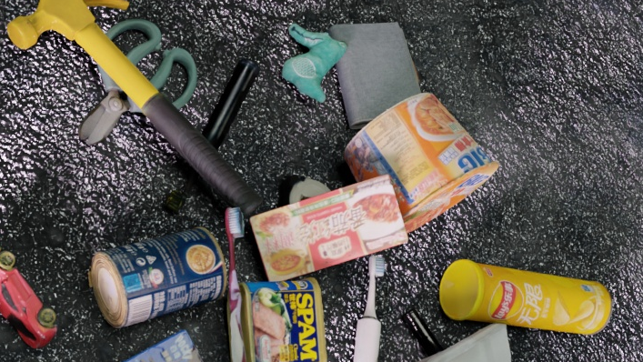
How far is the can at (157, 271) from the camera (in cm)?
79.7
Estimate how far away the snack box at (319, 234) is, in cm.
87.6
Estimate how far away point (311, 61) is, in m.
0.968
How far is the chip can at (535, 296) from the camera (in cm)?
100.5
